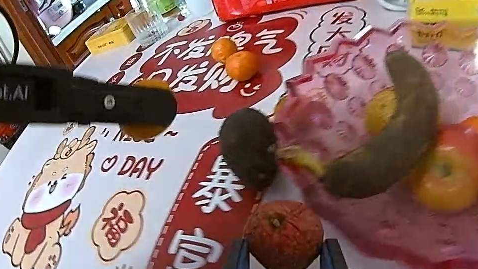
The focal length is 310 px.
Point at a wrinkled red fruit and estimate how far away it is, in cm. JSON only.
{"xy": [284, 233], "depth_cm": 11.2}
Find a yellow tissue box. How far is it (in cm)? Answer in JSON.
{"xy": [115, 35], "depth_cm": 66.5}
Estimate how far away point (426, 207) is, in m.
0.211
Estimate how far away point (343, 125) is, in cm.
27.8
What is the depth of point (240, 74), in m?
0.396
